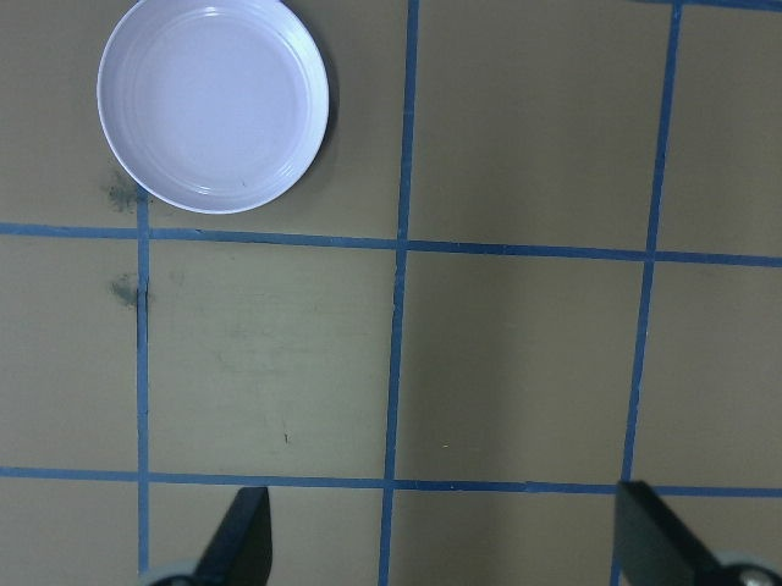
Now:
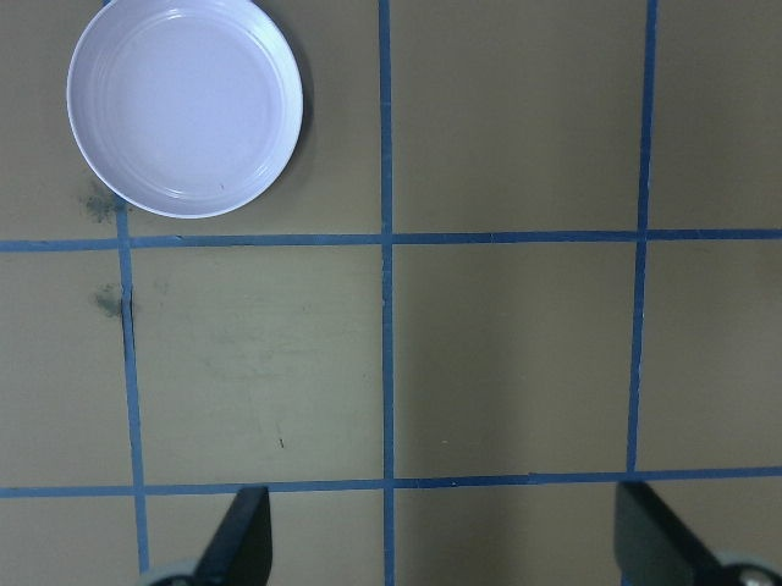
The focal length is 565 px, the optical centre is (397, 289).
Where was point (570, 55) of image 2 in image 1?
[591, 76]
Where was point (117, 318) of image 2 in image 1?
[133, 307]
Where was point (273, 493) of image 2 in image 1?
[274, 488]
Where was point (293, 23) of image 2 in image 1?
[323, 29]
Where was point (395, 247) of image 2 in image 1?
[409, 253]
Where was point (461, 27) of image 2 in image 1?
[487, 42]
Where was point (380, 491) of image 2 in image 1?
[380, 490]
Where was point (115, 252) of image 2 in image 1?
[134, 242]
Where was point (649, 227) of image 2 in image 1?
[658, 249]
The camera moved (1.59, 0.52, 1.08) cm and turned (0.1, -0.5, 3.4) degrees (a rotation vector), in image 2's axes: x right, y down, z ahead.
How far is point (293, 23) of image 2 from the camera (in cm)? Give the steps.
In image 1: (323, 29)
Lens distortion: small
Without the rotation = (323, 29) rotated by (-0.1, 0.5, -3.4) degrees = (313, 35)
Parallax in x = 313 - 293 = 20 px
Pixels from centre = 313 - 397 = -84 px
Depth = (focal length * move right - pixels from centre * move ahead) / parallax = (565 * 1.59 - (-84) * 1.08) / 20 = (898.35 - (-90.72)) / 20 = 989.07 / 20 = 49.5 cm
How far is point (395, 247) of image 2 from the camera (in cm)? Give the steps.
In image 1: (409, 253)
Lens distortion: small
Without the rotation = (409, 253) rotated by (-0.1, 0.5, -3.4) degrees = (412, 253)
Parallax in x = 412 - 395 = 17 px
Pixels from centre = 412 - 397 = 15 px
Depth = (focal length * move right - pixels from centre * move ahead) / parallax = (565 * 1.59 - 15 * 1.08) / 17 = (898.35 - 16.2) / 17 = 882.15 / 17 = 51.9 cm
